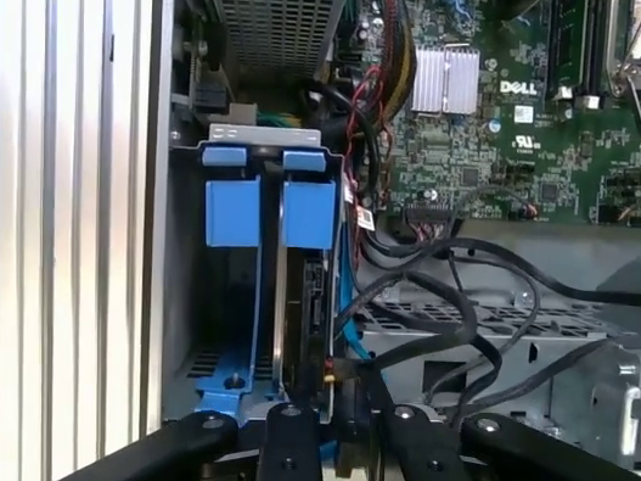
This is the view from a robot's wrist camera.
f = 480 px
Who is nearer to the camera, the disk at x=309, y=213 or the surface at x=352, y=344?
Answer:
disk at x=309, y=213
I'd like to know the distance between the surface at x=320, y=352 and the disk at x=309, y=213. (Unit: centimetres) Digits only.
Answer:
5.8
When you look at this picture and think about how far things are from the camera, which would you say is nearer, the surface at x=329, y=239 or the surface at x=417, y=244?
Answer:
surface at x=329, y=239
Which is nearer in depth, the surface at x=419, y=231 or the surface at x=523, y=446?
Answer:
surface at x=523, y=446
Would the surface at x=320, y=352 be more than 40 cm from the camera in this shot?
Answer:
No.
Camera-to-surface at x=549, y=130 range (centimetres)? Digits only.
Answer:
34.2
